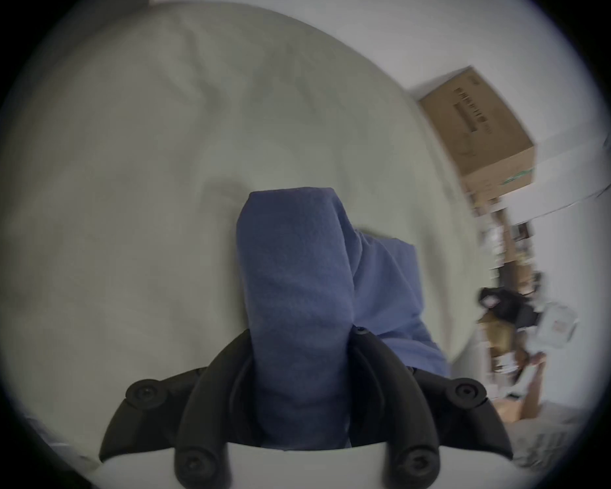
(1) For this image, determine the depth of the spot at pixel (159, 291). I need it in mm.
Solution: roughly 89 millimeters
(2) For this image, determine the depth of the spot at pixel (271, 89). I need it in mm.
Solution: roughly 171 millimeters
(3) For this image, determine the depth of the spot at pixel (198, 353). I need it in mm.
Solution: roughly 92 millimeters
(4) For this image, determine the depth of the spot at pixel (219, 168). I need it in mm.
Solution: roughly 124 millimeters
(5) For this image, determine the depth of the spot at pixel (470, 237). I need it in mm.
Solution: roughly 459 millimeters
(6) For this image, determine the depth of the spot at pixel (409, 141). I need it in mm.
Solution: roughly 343 millimeters
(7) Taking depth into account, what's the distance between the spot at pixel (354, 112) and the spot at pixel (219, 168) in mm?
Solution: roughly 246 millimeters
